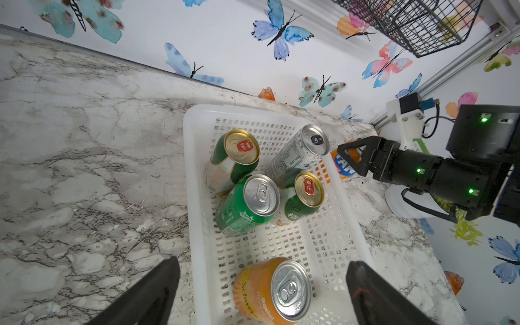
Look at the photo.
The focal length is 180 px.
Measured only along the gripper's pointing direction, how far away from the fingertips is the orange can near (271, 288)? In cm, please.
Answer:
5.6cm
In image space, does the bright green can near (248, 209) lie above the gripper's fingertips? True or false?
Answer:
True
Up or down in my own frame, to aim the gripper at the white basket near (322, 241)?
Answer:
Down
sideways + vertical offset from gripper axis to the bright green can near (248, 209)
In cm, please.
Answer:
1.7cm to the left, 5.7cm down
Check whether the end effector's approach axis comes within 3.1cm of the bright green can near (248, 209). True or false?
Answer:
False
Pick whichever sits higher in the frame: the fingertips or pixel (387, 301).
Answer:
The fingertips
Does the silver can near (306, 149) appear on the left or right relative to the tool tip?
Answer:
Right
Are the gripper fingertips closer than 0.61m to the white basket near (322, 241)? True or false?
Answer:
True
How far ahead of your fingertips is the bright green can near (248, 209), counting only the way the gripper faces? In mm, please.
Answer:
114mm
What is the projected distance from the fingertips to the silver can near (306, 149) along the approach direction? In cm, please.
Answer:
18.8cm
